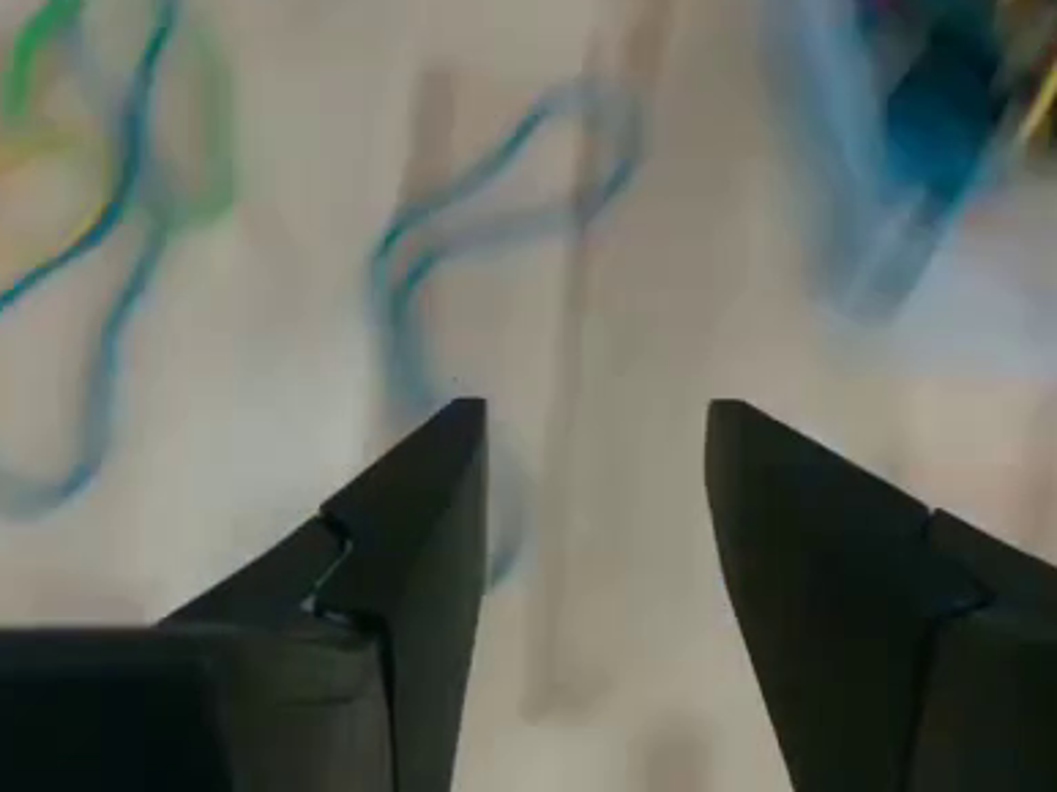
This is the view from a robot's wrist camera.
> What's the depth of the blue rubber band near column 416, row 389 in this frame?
213mm
